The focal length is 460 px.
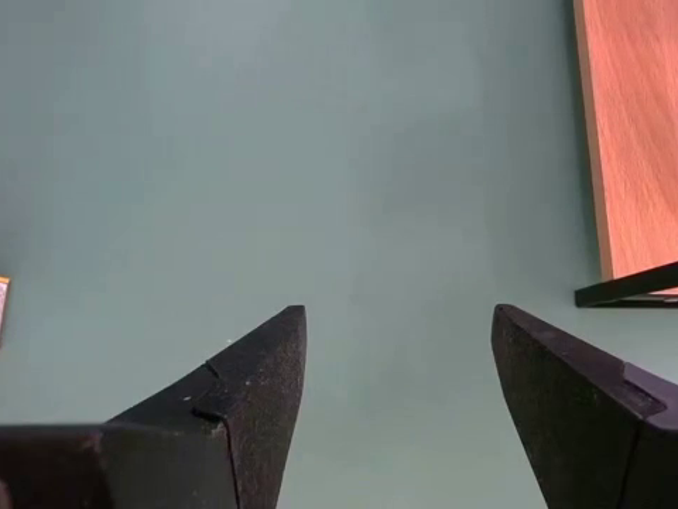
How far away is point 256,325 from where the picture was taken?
293 mm

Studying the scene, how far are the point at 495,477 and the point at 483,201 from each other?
172 mm

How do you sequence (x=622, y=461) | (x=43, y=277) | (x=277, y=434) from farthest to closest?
(x=43, y=277) > (x=277, y=434) > (x=622, y=461)

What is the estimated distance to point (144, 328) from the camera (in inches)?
11.66

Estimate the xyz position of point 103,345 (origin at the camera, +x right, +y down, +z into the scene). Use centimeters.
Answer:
(-14.6, 5.7, 29.5)

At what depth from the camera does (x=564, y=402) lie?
73mm

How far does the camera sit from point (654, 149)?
0.258 m

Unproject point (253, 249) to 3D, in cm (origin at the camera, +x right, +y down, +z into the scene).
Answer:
(-5.5, -0.3, 30.3)

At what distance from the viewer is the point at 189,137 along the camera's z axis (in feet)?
1.058

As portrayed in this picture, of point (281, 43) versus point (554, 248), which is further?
point (281, 43)

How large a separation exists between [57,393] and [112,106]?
0.193 meters

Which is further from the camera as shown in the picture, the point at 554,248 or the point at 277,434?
the point at 554,248

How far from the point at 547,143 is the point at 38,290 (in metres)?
0.351

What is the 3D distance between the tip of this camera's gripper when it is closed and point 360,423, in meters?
0.188

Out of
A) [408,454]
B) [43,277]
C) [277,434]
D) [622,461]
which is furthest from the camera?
[43,277]

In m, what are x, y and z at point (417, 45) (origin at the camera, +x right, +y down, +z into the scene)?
(0.057, -0.151, 0.330)

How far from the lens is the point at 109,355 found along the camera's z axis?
0.294 meters

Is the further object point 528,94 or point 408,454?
point 528,94

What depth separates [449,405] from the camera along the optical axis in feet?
0.904

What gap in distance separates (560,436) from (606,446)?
0.043 ft

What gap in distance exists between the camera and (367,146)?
315mm

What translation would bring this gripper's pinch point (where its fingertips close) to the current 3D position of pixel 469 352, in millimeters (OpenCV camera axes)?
(64, 42, 174)

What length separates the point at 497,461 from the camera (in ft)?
0.875

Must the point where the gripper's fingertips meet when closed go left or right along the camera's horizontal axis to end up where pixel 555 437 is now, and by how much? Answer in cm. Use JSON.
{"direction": "right", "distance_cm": 1.9}

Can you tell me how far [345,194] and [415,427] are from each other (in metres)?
0.154

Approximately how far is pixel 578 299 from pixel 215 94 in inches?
11.08

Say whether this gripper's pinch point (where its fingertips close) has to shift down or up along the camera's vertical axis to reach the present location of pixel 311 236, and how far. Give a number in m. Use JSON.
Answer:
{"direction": "up", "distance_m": 0.030}
